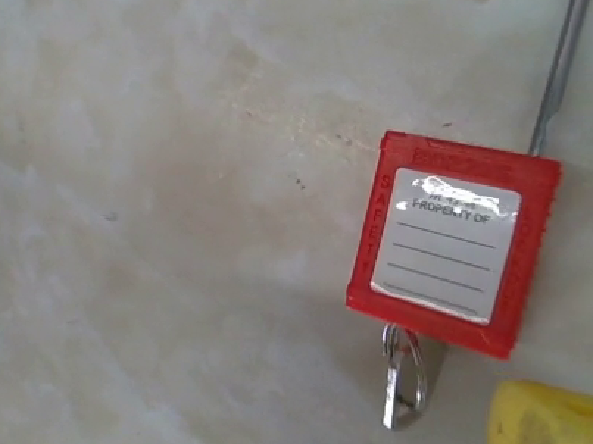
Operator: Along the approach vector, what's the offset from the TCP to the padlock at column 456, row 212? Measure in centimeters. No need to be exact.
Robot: 5 cm
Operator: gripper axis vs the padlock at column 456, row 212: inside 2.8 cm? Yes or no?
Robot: no
